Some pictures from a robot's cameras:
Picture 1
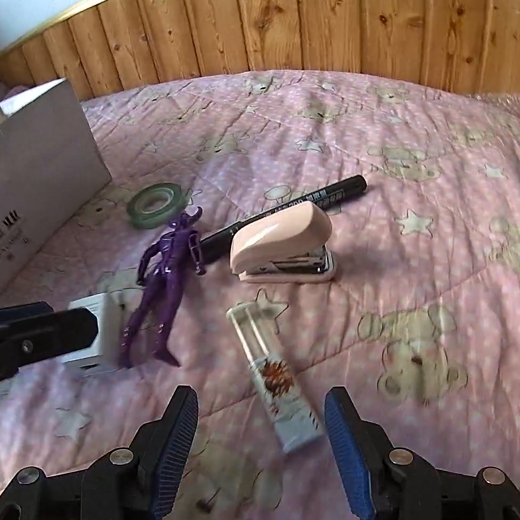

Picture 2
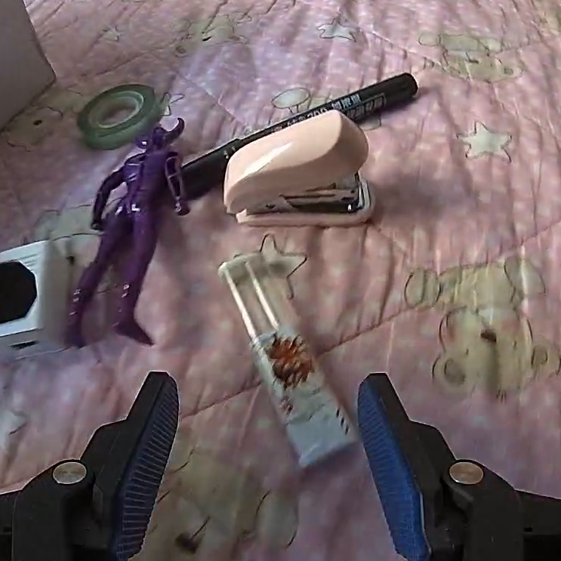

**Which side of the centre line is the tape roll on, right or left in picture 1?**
Left.

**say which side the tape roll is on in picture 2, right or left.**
Left.

